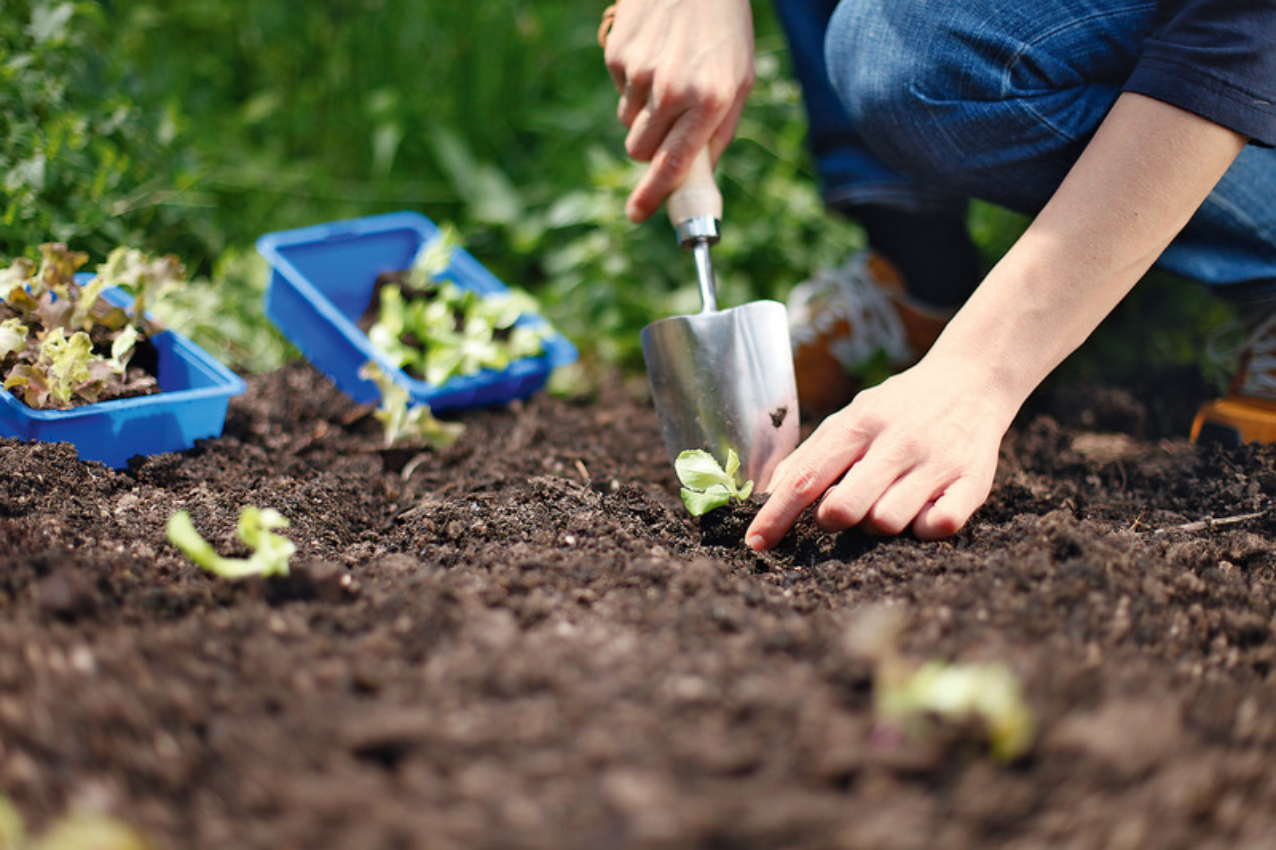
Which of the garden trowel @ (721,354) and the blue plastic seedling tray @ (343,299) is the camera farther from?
blue plastic seedling tray
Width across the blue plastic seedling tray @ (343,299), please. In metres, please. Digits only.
0.136
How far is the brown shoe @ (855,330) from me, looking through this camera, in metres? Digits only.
0.811
